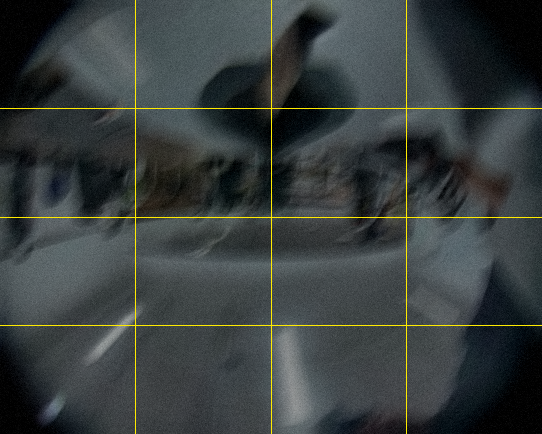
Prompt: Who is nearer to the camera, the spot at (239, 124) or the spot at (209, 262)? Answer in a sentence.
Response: Depth-wise, of the spot at (239, 124) and the spot at (209, 262), the nearer is the spot at (239, 124).

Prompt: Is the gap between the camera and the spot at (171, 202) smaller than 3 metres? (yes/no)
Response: No

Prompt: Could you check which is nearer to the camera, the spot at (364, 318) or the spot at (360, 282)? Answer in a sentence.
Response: Measured from the camera, the closer of the spot at (364, 318) and the spot at (360, 282) is the spot at (364, 318).

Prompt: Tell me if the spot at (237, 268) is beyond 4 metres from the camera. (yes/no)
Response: No

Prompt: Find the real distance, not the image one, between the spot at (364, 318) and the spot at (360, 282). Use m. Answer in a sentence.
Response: Measured point to point, the spot at (364, 318) and the spot at (360, 282) are 0.87 metres apart.

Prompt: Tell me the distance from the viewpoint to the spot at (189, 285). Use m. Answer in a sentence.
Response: The spot at (189, 285) appears at a camera distance of 2.54 metres.

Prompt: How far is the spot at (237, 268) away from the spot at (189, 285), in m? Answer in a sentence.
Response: Measured point to point, the spot at (237, 268) and the spot at (189, 285) are 1.32 metres apart.

